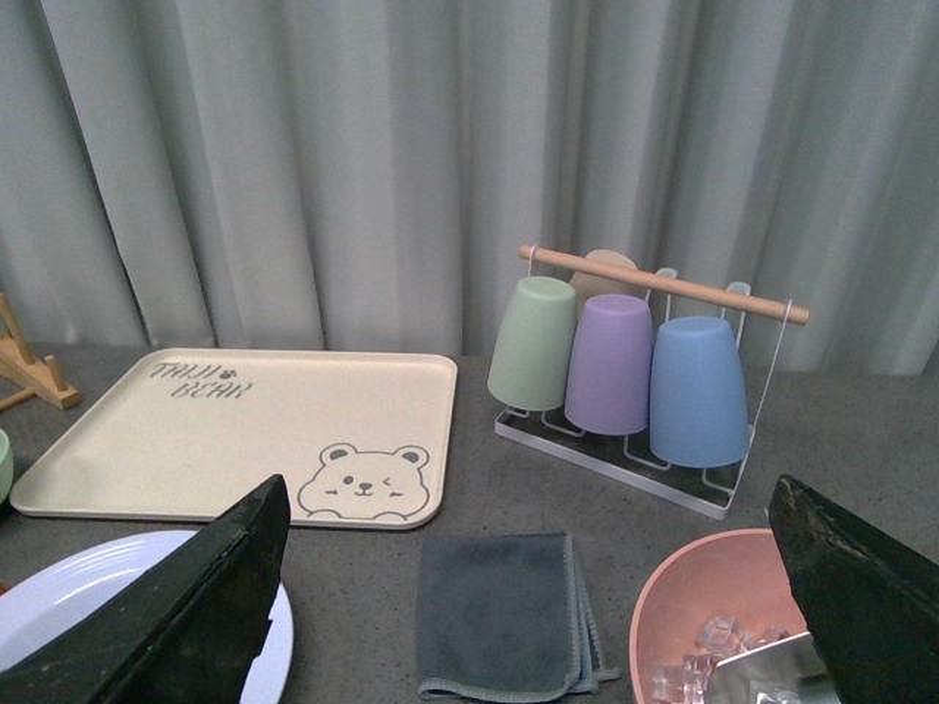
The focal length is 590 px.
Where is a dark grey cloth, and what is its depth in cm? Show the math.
Position in the image: (506, 629)
Endpoints: (417, 621), (592, 617)
Span in the image = sqrt((592 - 417)**2 + (621 - 617)**2) = 175 px
Physical span ~ 12.2 cm
Depth = focal length * physical span / span in the image = 590 * 12.2 / 175 = 41.1 cm
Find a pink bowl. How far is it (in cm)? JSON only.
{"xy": [728, 572], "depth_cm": 36.6}
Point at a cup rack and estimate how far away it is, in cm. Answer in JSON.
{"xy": [624, 461], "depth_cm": 54.9}
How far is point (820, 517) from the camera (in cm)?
8.8
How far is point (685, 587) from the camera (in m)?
0.357
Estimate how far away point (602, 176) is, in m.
0.659
